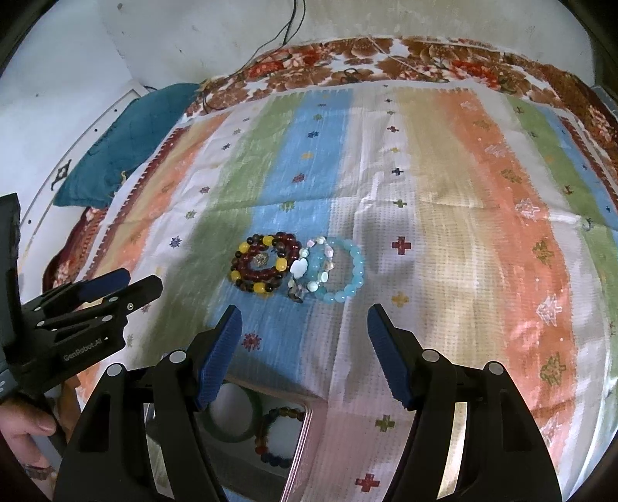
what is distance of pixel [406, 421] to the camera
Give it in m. 0.146m
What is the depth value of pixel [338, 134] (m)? 0.368m
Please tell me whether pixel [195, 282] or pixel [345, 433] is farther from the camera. pixel [195, 282]
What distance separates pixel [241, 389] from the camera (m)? 0.198m
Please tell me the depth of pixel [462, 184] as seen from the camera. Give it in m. 0.248m
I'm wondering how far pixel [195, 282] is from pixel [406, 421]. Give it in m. 0.285m
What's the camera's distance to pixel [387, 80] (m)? 0.457m
